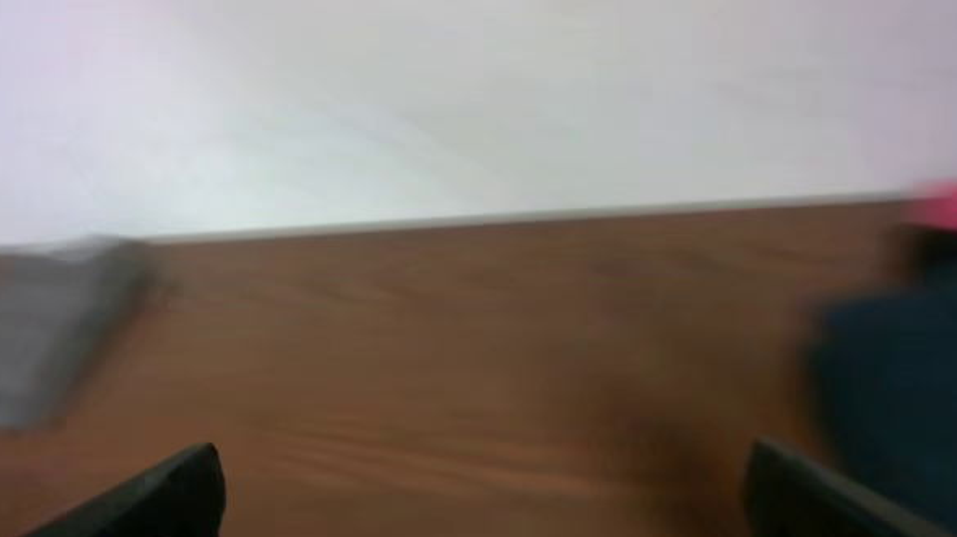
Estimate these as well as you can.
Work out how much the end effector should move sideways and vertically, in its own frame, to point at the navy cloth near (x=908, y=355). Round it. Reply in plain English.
The gripper should go 32 centimeters right and 14 centimeters down.
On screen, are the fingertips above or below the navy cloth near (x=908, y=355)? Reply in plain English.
In the shot, the fingertips are below the navy cloth near (x=908, y=355).
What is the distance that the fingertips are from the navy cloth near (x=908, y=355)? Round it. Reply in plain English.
Around 44 centimeters to the navy cloth near (x=908, y=355).
